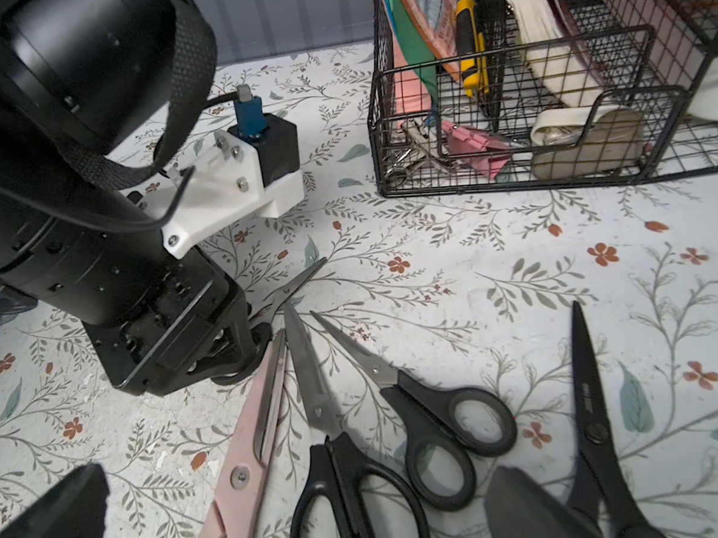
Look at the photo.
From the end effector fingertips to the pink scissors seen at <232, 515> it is 15.4cm.
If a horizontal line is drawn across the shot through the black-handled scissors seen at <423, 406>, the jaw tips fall below it.
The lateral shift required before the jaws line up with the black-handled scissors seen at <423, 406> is 6.9cm right.
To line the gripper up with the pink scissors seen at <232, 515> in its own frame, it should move 3.9cm left and 12.8cm down.
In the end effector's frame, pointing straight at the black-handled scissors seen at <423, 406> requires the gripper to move down.
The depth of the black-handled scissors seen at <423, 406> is 22.9cm.
